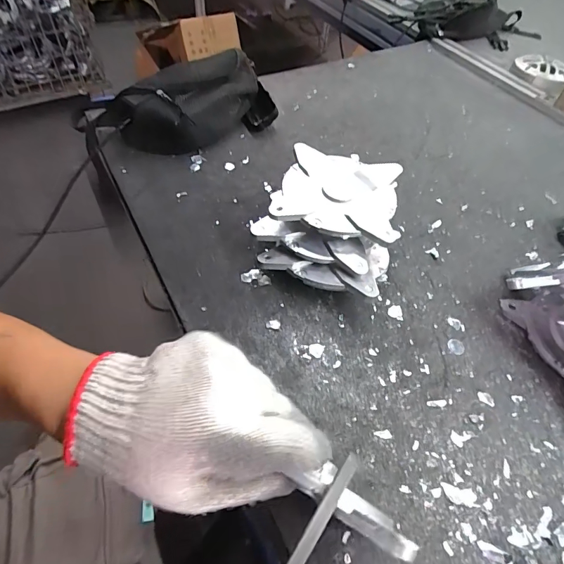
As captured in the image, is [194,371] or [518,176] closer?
[194,371]

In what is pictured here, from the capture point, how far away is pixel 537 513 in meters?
0.358

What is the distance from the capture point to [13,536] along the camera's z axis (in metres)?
0.408

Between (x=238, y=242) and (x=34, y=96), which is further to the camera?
(x=34, y=96)

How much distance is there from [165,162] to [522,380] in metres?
0.553

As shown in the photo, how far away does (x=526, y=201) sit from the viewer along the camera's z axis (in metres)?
0.603

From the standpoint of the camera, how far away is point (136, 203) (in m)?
0.533

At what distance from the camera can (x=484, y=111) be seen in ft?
2.454

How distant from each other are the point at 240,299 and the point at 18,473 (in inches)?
12.53

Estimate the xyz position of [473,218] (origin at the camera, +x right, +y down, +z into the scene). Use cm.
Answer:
(27.4, -9.2, 57.5)

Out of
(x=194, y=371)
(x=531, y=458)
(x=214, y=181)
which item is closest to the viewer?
(x=194, y=371)

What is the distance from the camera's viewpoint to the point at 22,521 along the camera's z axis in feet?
1.373

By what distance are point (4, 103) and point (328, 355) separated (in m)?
1.960

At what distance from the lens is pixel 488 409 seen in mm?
412

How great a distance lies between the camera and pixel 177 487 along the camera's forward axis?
8.46 inches

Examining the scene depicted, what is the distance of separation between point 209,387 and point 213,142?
496 mm

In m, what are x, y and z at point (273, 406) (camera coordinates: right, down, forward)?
(-0.006, 0.073, 0.236)

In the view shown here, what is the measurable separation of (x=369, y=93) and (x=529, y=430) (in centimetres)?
61.9

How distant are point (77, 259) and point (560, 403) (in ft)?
4.872

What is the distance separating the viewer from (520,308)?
47.6 centimetres

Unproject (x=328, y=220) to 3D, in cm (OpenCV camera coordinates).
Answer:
(5.2, -7.0, 44.7)

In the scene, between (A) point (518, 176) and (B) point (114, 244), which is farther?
(B) point (114, 244)

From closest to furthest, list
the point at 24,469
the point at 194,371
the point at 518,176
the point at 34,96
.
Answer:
the point at 194,371
the point at 24,469
the point at 518,176
the point at 34,96
